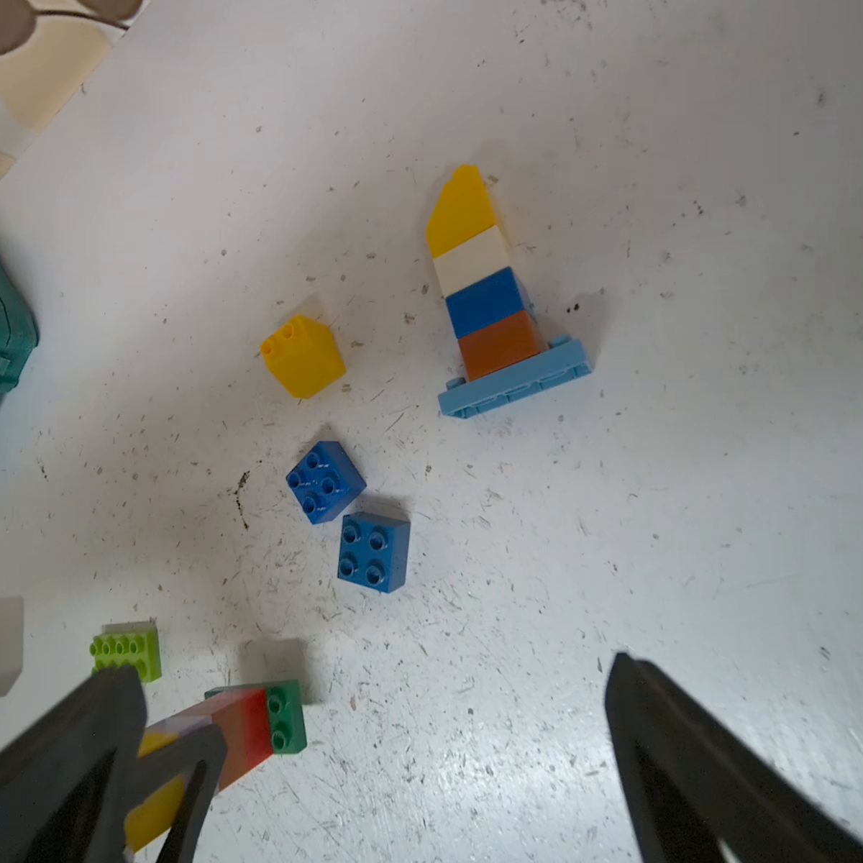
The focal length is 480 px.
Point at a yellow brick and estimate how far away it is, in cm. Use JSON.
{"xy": [302, 357], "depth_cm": 27.0}
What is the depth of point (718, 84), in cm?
20.7
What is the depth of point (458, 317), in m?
0.221
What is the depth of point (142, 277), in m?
0.385
